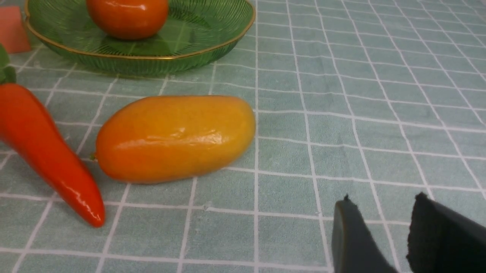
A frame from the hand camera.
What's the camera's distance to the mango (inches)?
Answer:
Estimated at 9.2 in.
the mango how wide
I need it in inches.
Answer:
2.5 in wide.
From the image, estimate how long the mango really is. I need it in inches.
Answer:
I'd say 4.4 in.
